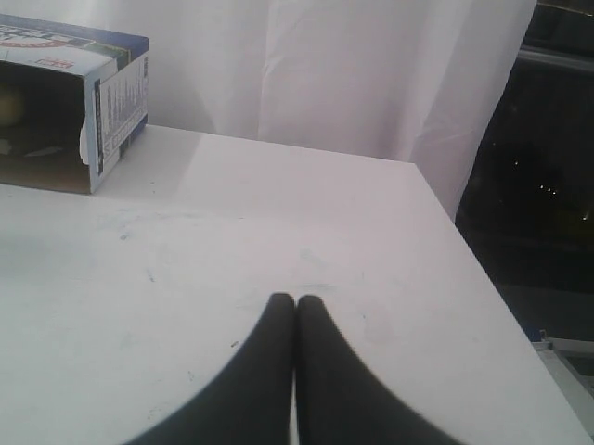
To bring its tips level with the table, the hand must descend 18.4 cm.
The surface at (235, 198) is 0.0 cm above the table.
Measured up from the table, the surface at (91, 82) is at 12.3 cm.
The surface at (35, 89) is 7.2 cm above the table.
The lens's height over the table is 26.9 cm.
